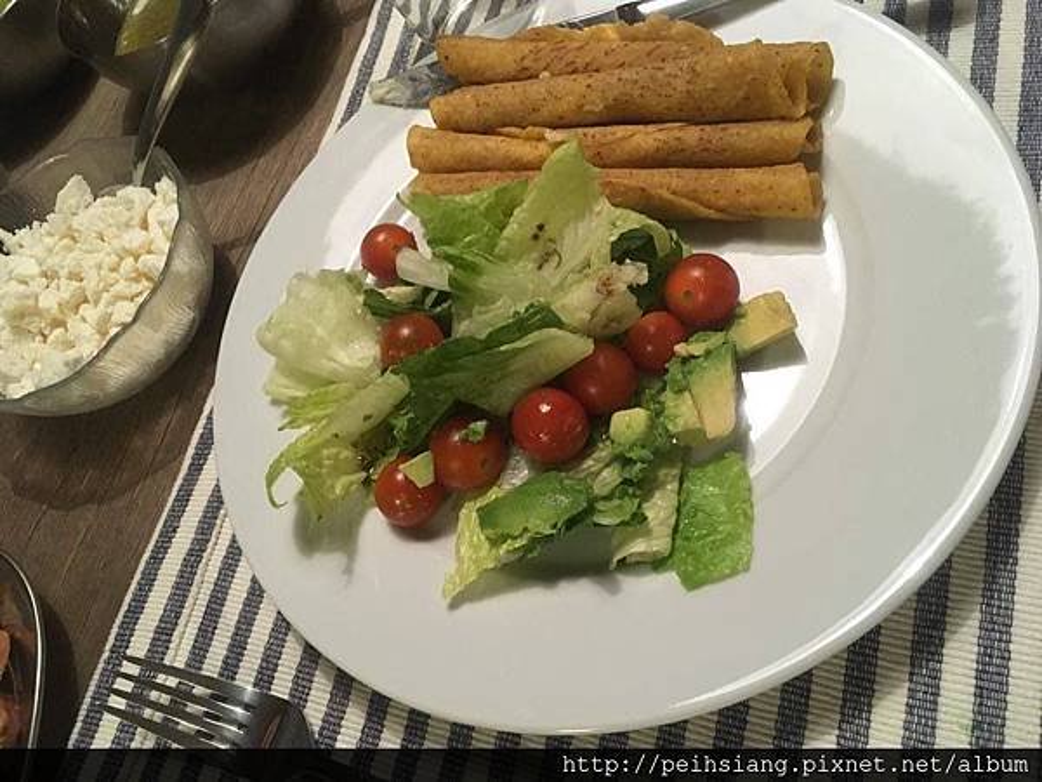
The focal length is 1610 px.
In reality, the silver fork is 22 mm wide.
The width of the avocado slice at column 716, row 391 is 14 mm.
The actual length of the chopped avocado at column 535, row 508 is close to 34 mm.
A gripper closing on the chopped avocado at column 535, row 508 needs an opening of about 17 mm.
In real life, the golden brown tortilla at column 678, row 192 is about 132 mm long.
The longest side of the rolled tortilla at column 617, row 145 is approximately 137 mm.
The silver fork appears at a camera distance of 486 mm.
